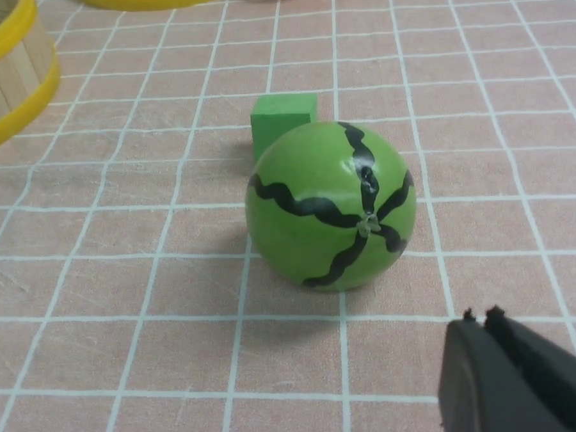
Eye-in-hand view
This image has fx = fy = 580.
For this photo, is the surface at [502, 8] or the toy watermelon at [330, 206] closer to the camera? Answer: It's the toy watermelon at [330, 206].
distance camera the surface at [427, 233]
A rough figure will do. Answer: It's roughly 31 centimetres from the lens.
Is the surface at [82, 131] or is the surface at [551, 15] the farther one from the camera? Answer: The surface at [551, 15], it's more distant.
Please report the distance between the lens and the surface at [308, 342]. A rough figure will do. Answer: It's 27 centimetres away.
